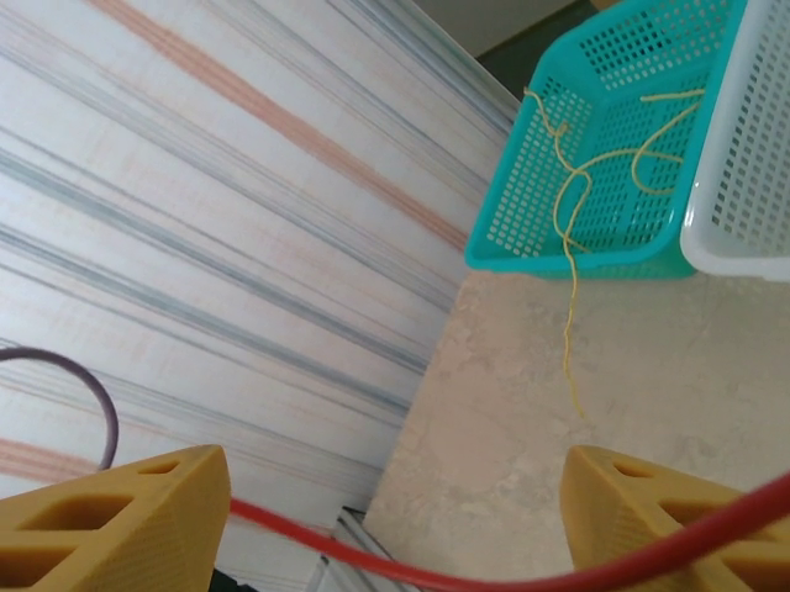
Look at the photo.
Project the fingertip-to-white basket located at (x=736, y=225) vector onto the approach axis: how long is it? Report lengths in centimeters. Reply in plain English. Around 29.7 cm to go.
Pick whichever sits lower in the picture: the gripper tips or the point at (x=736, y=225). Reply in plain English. In the picture, the gripper tips appear lower than the point at (x=736, y=225).
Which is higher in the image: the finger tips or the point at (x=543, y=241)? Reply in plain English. The point at (x=543, y=241) is higher in the image.
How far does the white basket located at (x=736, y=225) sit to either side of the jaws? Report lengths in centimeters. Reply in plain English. 26.6 cm to the right.
